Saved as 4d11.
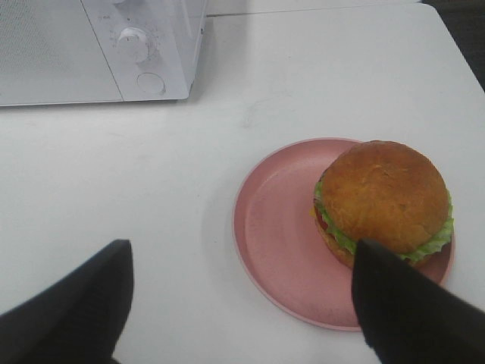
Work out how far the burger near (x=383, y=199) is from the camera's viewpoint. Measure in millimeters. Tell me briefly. Somewhere near 302 millimeters.
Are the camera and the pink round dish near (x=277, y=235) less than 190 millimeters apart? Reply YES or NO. NO
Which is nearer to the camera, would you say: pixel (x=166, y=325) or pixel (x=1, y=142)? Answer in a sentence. That's pixel (x=166, y=325).
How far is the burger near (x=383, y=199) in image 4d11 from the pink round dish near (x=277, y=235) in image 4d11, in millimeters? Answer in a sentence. I'd say 123 millimeters.
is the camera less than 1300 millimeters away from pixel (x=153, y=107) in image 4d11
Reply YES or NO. YES
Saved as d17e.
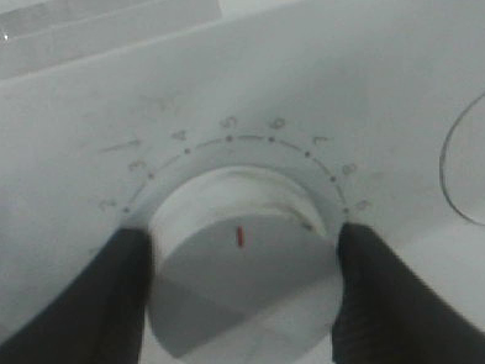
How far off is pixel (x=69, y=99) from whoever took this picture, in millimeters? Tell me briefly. Roughly 109 millimeters.
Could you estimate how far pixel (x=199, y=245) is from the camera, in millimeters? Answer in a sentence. I'd estimate 106 millimeters.
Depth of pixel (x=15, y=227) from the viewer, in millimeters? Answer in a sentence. I'd say 118 millimeters.
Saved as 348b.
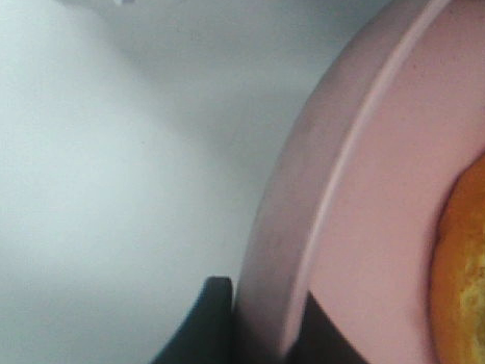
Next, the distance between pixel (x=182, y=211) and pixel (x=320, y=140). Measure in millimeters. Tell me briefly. About 177 millimeters apart.
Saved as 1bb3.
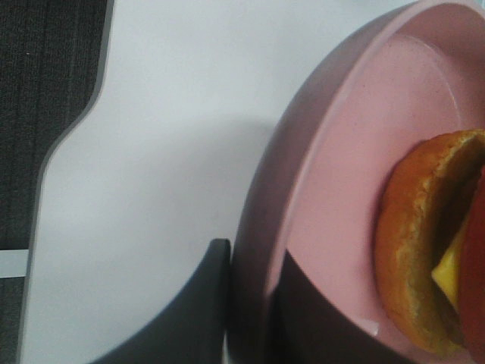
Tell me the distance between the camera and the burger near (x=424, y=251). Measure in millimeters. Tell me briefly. About 140 millimeters from the camera.
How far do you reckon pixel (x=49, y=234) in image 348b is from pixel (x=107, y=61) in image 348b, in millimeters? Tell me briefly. 83 millimeters
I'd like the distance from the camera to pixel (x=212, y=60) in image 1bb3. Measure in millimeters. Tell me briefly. Roughly 262 millimeters from the viewpoint.
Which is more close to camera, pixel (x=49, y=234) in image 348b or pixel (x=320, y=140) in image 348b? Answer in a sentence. Pixel (x=320, y=140) in image 348b is closer.
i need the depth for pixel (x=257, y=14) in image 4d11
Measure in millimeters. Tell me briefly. About 684 millimeters.
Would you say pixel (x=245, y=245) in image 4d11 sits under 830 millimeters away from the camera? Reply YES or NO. YES
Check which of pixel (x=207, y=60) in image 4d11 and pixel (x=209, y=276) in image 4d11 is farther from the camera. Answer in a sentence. It would be pixel (x=207, y=60) in image 4d11.
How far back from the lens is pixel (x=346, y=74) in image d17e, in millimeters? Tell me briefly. Depth: 117 millimeters.
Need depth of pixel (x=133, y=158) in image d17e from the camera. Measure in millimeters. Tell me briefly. Around 116 millimeters.
